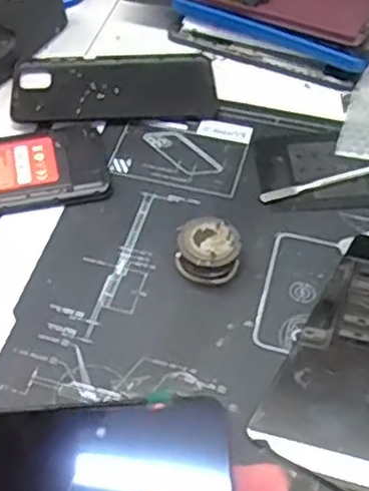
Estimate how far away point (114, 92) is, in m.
0.562
